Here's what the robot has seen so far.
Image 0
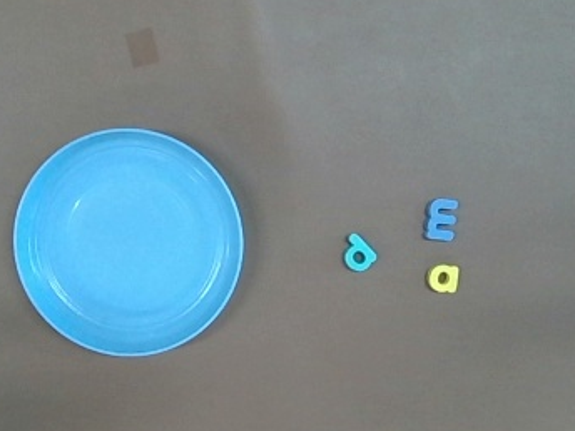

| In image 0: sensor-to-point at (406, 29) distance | 57.9 cm. |
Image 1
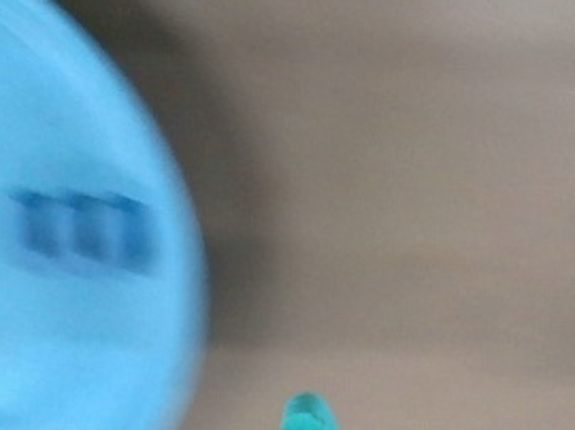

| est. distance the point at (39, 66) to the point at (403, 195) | 10.4 cm. |
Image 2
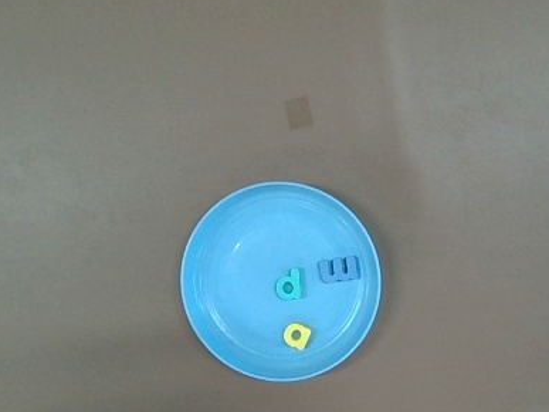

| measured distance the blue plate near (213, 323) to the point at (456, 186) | 28.0 cm. |
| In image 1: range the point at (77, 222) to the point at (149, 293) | 2.9 cm. |
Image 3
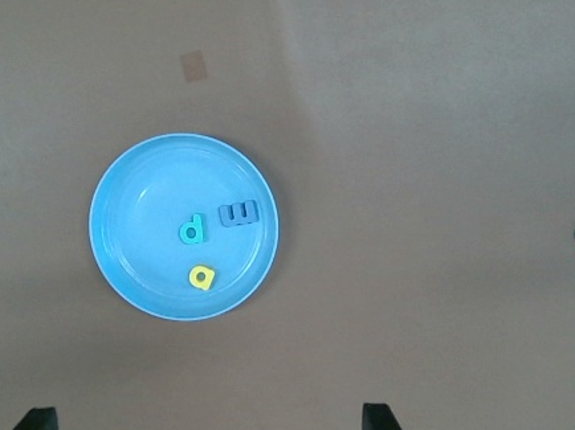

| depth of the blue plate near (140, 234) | 54.3 cm. |
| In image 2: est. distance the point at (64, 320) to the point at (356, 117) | 36.8 cm. |
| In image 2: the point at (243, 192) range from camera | 54.5 cm. |
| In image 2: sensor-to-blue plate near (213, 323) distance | 55.8 cm. |
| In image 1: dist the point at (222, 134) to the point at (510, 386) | 11.4 cm. |
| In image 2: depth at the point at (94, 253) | 58.9 cm. |
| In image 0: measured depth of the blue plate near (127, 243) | 56.0 cm. |
